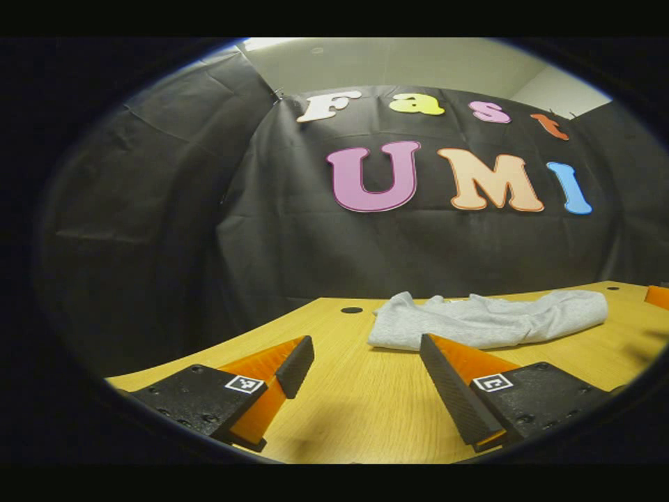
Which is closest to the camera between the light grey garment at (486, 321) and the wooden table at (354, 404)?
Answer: It's the wooden table.
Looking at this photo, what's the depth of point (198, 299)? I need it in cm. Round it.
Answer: Around 61 cm.
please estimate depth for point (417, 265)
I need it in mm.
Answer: 610 mm or so.
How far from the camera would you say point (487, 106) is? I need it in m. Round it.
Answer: Point (487, 106) sits about 0.56 m away.
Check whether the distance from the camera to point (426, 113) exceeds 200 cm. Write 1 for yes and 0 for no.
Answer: 0
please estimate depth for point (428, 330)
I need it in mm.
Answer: Looks like 308 mm.
